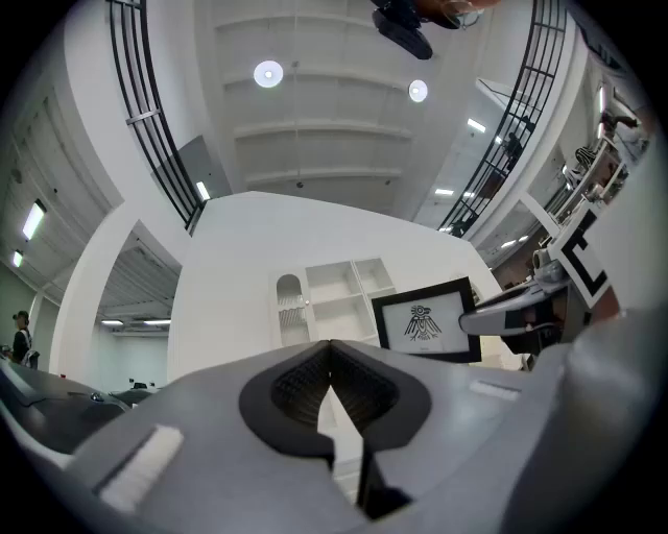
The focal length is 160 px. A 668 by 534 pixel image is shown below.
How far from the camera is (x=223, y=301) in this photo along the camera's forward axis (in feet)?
4.169

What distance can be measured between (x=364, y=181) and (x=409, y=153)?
1.810 meters

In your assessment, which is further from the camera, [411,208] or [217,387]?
[411,208]

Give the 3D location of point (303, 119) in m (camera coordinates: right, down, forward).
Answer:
(-0.796, -3.926, 3.311)

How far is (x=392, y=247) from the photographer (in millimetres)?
1844

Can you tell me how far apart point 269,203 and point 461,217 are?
532.5 cm

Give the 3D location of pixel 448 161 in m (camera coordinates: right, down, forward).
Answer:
(3.731, -3.353, 3.862)

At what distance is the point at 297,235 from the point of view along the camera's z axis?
181.6 centimetres

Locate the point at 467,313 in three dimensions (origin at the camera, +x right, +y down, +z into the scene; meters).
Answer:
(0.161, 0.059, 0.151)

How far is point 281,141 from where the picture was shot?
3.636 m

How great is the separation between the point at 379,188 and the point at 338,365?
6268 millimetres

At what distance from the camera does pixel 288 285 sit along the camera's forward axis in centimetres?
115.5

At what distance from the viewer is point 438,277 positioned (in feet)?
5.405

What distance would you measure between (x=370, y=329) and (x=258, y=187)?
5.265 meters

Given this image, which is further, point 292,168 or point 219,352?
point 292,168

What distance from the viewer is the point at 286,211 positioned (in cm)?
206.5

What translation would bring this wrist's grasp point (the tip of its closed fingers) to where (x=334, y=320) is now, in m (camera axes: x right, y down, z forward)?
(0.007, 0.421, 1.172)

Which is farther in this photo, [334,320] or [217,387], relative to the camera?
[334,320]

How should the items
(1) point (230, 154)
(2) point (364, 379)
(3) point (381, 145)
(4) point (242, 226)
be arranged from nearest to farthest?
(2) point (364, 379), (4) point (242, 226), (1) point (230, 154), (3) point (381, 145)

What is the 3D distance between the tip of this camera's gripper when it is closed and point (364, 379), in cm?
4.0

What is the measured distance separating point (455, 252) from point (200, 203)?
13.229 feet

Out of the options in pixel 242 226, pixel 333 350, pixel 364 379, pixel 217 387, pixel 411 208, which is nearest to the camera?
pixel 217 387

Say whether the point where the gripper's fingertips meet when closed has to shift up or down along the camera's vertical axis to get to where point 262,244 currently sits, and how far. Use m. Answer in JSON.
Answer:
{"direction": "up", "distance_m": 0.280}

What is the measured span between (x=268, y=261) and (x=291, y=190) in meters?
4.207

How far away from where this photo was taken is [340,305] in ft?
4.146

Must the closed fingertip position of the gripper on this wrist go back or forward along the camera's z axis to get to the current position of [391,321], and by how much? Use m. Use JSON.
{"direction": "forward", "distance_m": 0.118}

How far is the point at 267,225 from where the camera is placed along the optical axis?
1867mm
